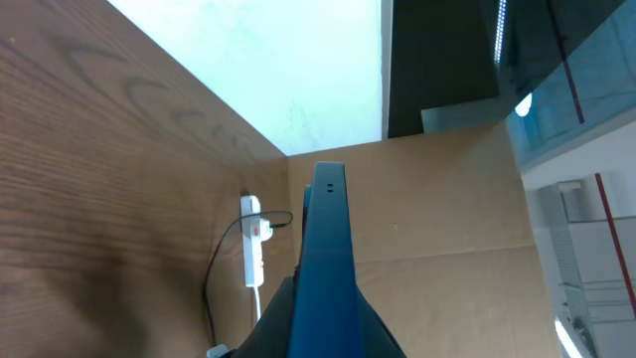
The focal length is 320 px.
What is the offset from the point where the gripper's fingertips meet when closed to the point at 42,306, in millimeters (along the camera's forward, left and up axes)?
(195, 252, -82)

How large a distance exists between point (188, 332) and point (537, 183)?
3.18 meters

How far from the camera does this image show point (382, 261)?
1.05 meters

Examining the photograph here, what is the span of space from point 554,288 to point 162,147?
3583 millimetres

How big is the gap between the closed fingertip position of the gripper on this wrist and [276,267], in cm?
88.6

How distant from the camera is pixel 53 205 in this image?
313 mm

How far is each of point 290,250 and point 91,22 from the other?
868 millimetres

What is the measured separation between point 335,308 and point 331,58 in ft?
1.96

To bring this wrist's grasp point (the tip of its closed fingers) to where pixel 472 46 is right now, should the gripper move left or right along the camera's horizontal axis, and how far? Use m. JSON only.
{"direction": "right", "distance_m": 0.354}

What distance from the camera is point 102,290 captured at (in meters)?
0.36

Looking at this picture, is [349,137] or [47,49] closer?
[47,49]

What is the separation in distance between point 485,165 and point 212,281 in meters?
0.87

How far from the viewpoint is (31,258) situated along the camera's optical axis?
28.7 centimetres

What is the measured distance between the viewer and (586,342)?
2691 millimetres

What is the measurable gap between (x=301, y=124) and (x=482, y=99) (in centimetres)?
60.2

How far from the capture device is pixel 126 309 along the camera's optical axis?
38.5cm

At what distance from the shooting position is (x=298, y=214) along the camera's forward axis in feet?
3.84

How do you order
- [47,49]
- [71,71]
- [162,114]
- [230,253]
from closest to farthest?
[47,49] < [71,71] < [162,114] < [230,253]

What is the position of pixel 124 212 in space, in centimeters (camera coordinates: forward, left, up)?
(40.1, 24.5, -4.1)

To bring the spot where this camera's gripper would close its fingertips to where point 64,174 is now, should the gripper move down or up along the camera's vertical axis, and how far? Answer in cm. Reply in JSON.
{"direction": "up", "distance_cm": 3.9}

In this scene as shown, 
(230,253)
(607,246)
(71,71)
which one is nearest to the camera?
(71,71)

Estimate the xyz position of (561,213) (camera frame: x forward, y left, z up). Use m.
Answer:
(2.804, -2.117, -0.298)

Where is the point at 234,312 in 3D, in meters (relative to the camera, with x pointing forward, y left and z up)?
(0.649, 0.175, -0.269)

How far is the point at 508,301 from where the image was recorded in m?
0.94

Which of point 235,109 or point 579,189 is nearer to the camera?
point 235,109

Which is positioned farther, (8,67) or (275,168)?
(275,168)

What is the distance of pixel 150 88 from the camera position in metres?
0.48
